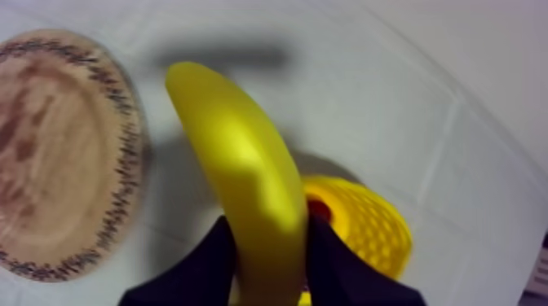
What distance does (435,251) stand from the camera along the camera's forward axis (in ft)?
1.445

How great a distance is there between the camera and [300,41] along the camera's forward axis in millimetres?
365

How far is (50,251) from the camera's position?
291mm

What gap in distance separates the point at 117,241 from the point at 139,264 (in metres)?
0.040

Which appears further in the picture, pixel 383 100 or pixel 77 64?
pixel 383 100

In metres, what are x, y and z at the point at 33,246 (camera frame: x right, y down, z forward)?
(-0.303, 0.113, 0.286)

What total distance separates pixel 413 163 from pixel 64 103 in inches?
17.82

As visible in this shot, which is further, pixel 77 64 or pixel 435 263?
pixel 435 263

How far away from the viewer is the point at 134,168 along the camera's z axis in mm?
312

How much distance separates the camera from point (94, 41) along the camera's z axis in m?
0.301

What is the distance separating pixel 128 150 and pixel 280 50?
0.681 ft

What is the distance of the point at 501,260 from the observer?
49.8 cm

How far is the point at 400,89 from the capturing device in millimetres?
406

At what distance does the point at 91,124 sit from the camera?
30.3 centimetres

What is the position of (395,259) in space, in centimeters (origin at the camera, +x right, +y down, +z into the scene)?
(12.4, 11.6, 32.0)

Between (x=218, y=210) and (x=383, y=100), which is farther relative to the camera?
(x=383, y=100)

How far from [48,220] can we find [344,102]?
0.391 m
